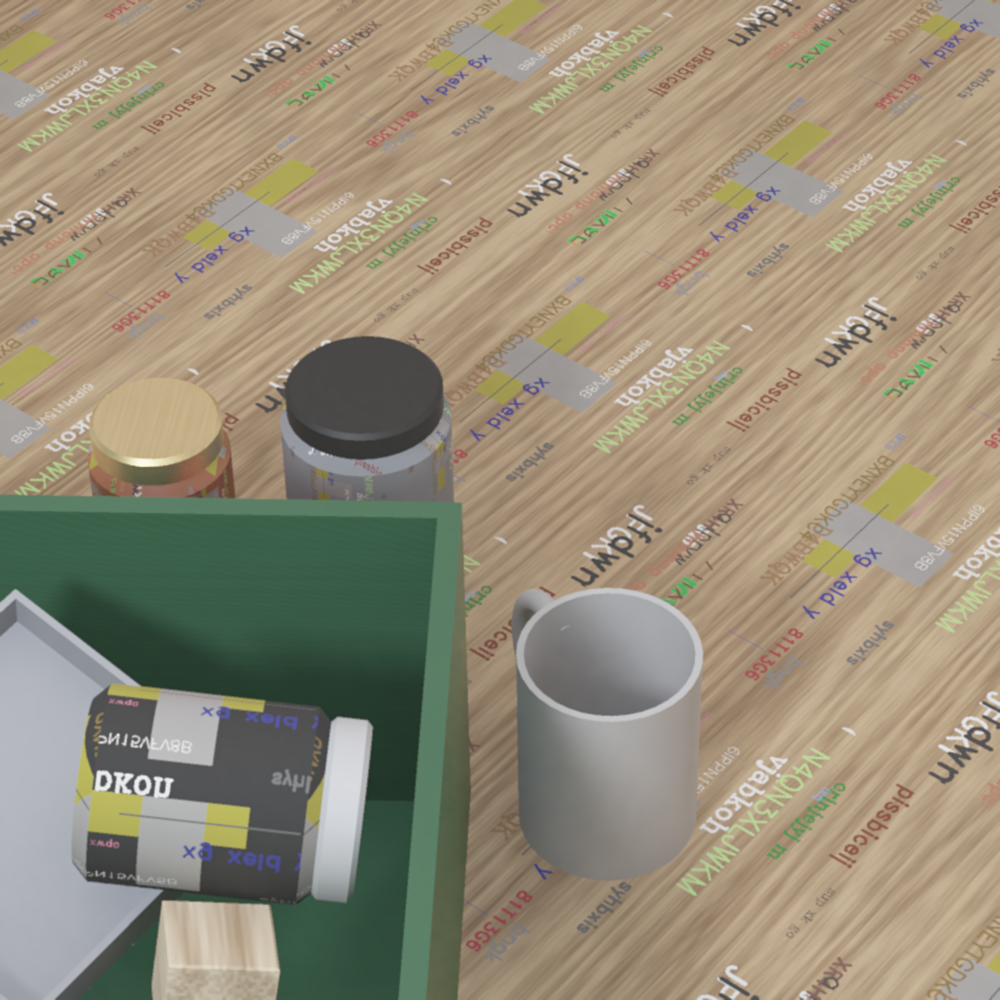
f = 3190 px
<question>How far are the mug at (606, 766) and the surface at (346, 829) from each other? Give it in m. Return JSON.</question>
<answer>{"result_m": 0.18}</answer>
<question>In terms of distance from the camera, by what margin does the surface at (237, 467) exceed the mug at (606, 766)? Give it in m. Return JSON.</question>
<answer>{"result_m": 0.24}</answer>
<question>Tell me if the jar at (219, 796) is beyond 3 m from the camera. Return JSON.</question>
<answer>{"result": false}</answer>
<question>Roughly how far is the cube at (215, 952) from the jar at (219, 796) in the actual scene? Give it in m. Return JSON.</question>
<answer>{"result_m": 0.05}</answer>
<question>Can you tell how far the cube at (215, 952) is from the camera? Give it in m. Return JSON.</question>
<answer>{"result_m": 1.12}</answer>
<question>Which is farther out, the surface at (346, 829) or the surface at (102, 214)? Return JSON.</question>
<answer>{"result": "surface at (102, 214)"}</answer>
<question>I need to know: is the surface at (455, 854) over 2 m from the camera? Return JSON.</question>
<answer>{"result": false}</answer>
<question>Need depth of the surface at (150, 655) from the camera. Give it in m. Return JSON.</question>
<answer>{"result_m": 1.31}</answer>
